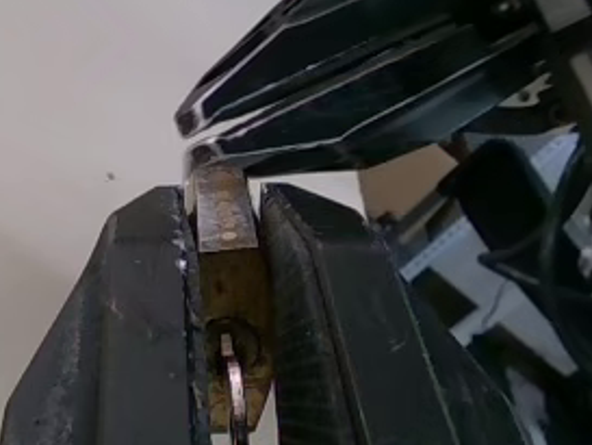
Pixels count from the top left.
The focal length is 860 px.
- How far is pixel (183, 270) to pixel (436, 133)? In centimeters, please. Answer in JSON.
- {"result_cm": 7.9}
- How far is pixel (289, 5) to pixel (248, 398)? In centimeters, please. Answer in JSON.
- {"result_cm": 6.2}
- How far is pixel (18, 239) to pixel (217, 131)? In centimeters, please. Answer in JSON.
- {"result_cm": 14.7}
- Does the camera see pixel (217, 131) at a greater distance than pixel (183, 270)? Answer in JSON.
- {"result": true}
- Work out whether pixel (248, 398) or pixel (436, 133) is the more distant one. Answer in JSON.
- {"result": "pixel (436, 133)"}
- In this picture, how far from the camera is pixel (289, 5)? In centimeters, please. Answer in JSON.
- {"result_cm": 13.0}
